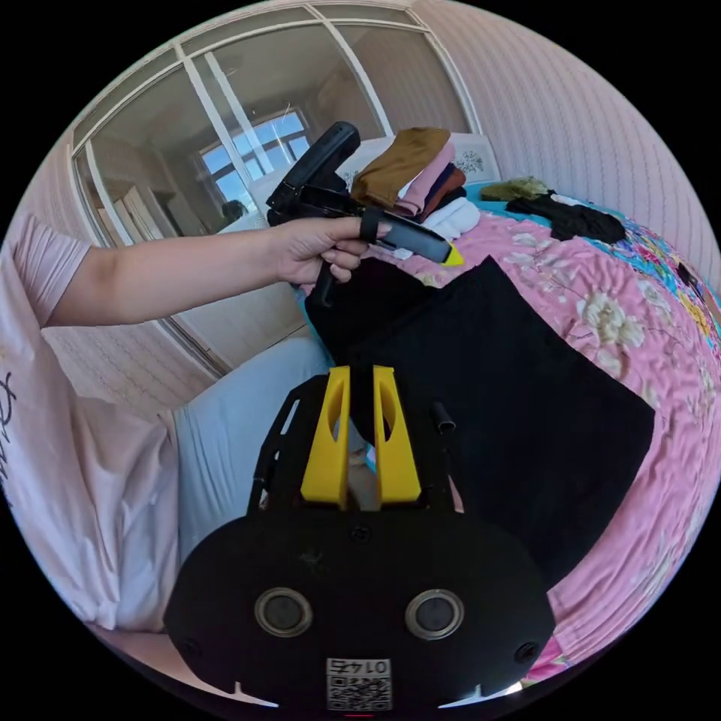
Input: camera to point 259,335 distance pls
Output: 1.283 m
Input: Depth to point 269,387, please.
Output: 0.308 m
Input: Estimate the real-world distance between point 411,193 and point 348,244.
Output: 0.339 m
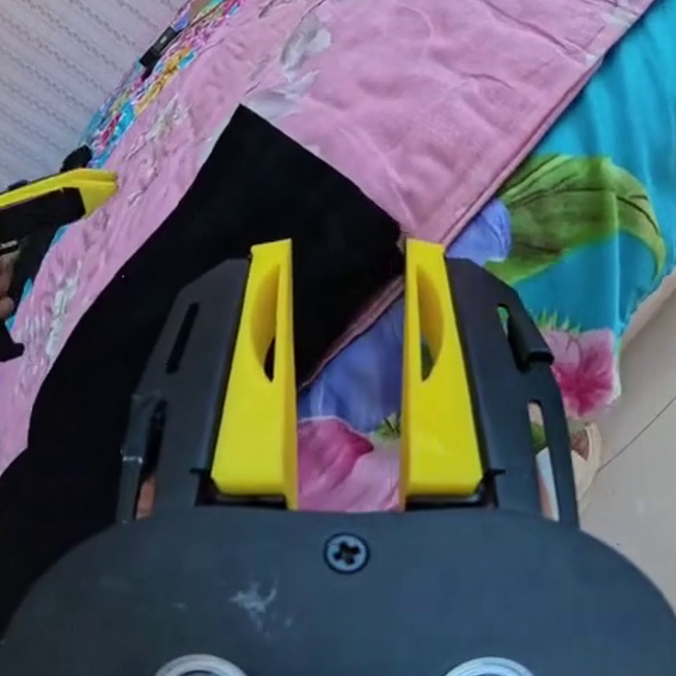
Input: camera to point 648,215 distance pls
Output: 0.132 m
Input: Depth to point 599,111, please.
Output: 0.122 m
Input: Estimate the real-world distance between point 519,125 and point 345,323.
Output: 0.112 m
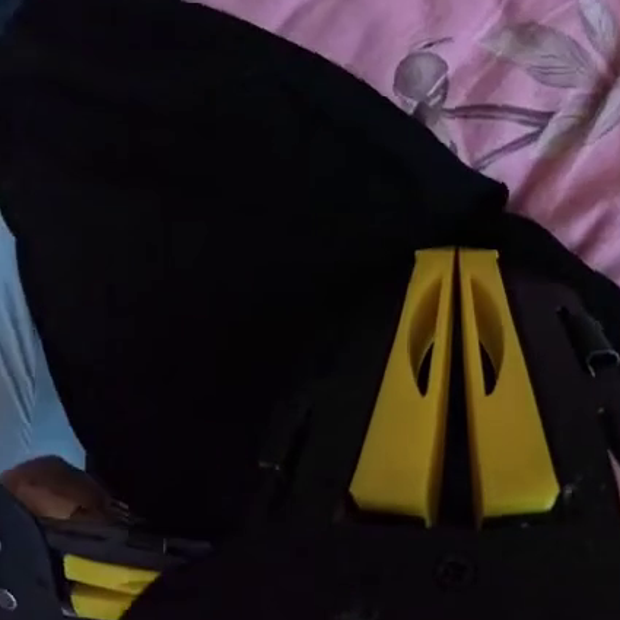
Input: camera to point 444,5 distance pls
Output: 0.133 m
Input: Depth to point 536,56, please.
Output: 0.114 m
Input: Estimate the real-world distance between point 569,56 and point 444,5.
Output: 0.059 m
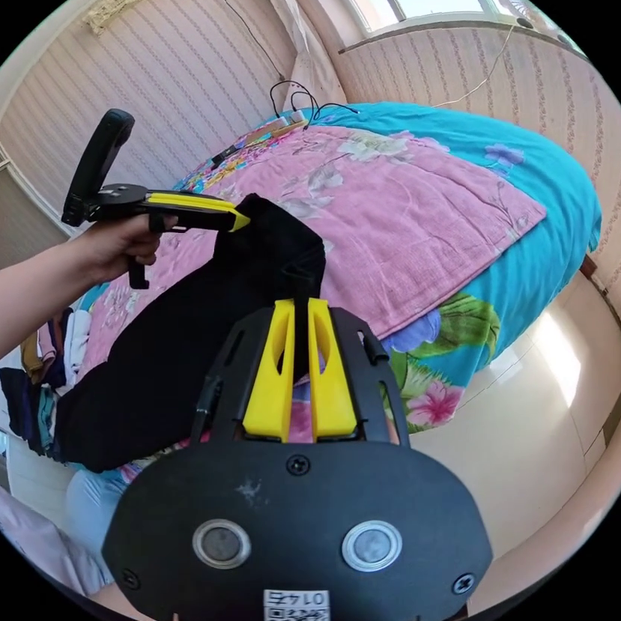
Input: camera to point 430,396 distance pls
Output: 0.161 m
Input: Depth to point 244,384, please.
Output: 0.070 m
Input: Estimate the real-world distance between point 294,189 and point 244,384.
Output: 0.329 m
